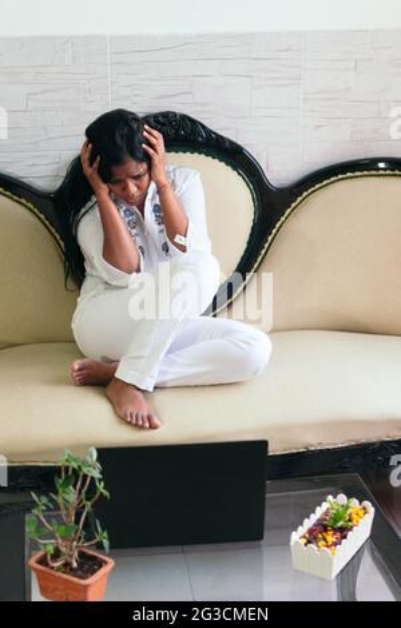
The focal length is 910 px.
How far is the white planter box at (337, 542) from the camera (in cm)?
182.9
